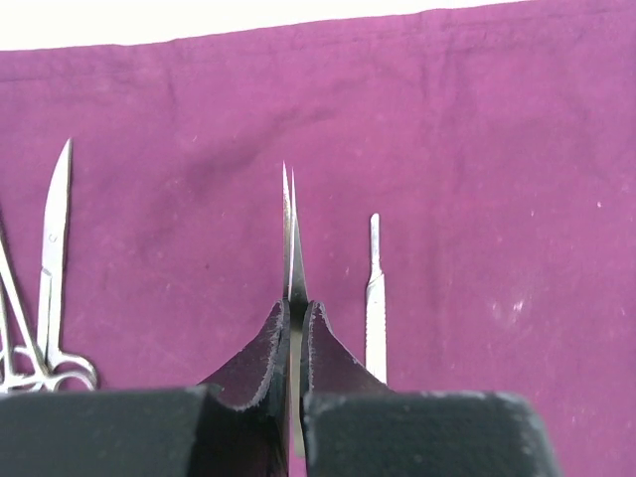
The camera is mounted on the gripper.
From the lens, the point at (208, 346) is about 19.7 centimeters away.
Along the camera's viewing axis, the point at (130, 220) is 18.9 centimeters out.
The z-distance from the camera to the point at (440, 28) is 17.4 centimeters.
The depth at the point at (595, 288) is 18.9 centimeters.
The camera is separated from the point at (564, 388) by 19.6 centimeters.
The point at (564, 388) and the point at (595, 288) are 5.3 centimeters apart.
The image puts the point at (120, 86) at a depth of 18.0 centimeters.
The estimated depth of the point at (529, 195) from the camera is 18.3 centimeters.
